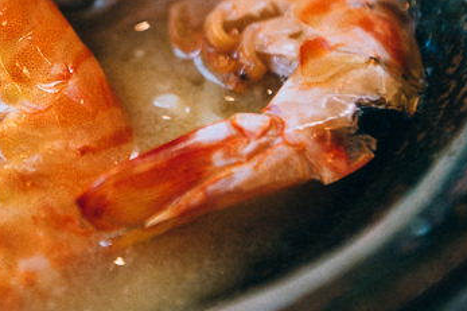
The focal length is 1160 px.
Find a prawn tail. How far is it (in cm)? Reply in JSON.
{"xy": [218, 170], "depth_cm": 15.8}
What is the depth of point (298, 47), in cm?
18.0
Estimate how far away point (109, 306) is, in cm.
15.8
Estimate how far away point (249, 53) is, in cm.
18.5
